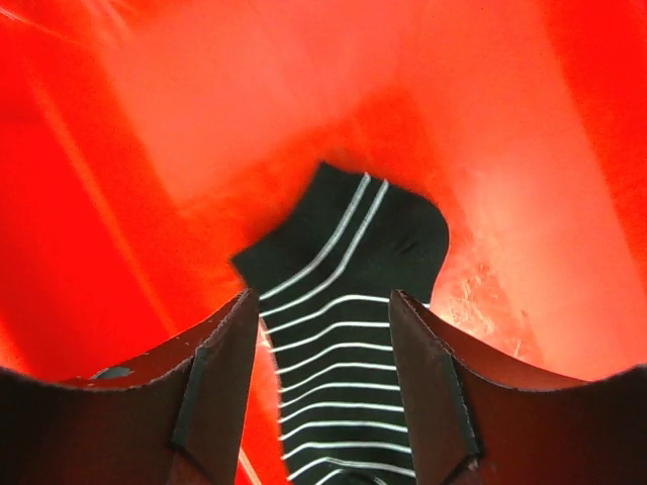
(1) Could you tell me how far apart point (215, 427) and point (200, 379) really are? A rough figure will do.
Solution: 2 centimetres
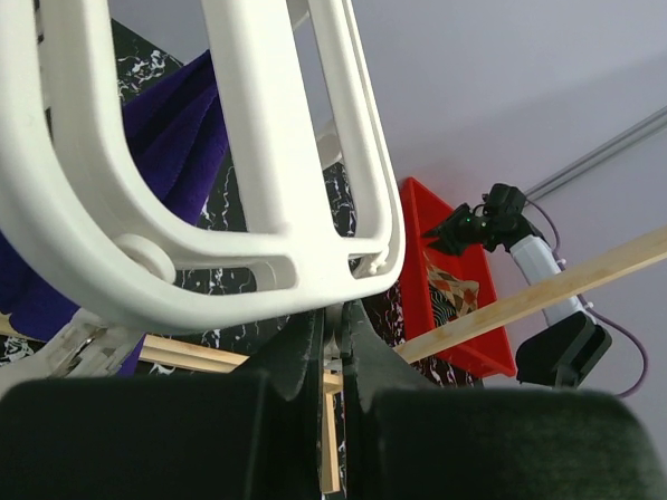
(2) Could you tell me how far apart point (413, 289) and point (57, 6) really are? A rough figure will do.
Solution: 84 centimetres
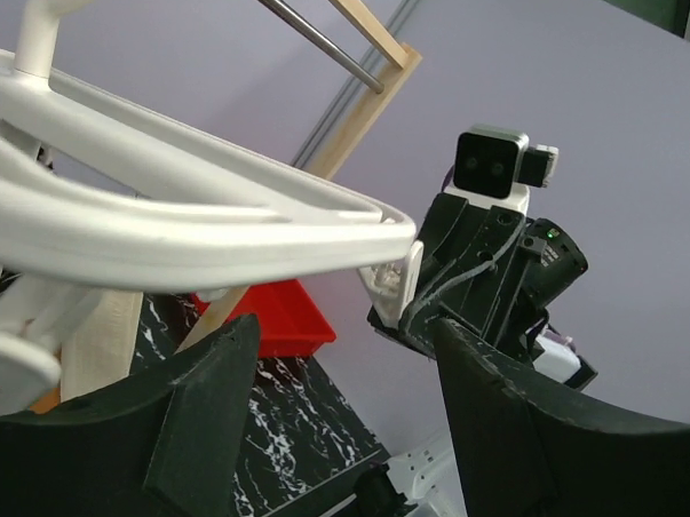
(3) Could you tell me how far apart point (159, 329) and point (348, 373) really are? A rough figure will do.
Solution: 45 centimetres
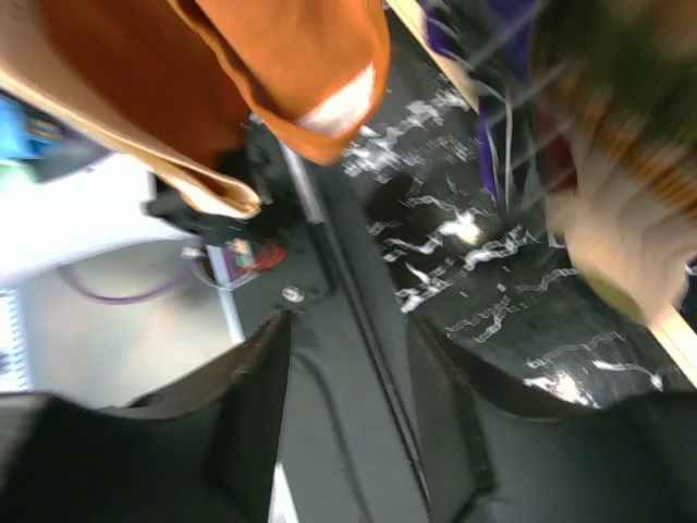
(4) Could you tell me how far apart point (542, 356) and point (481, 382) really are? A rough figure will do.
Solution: 27 centimetres
